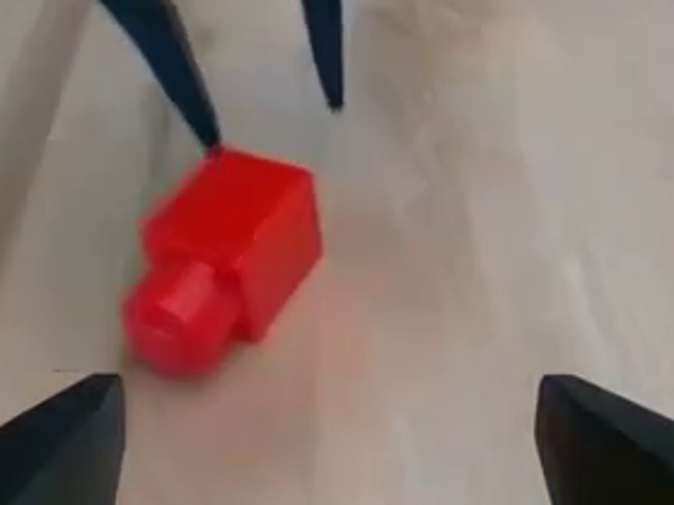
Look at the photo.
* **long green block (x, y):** Long green block not found.
* **measured depth of the point at 225,440:** 0.187 meters.
* **block pixel:** 223,259
* **closest between the point at 213,165 and the point at 614,141:** The point at 213,165.
